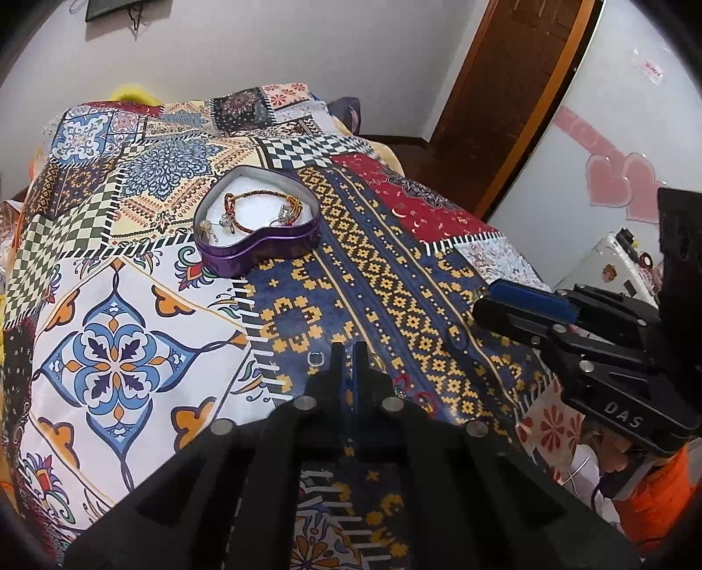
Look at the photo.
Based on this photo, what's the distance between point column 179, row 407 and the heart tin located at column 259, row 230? 12.7 centimeters
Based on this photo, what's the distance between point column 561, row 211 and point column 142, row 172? 121.8 centimeters
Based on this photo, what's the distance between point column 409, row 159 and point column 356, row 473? 202.1 centimeters
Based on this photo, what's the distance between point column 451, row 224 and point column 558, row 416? 21.9 centimeters
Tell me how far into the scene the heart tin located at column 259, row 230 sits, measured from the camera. 17.8 centimeters
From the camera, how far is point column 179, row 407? 11.5 centimeters
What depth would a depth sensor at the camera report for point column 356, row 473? 11.9 centimeters
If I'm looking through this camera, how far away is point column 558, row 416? 15.4 centimeters
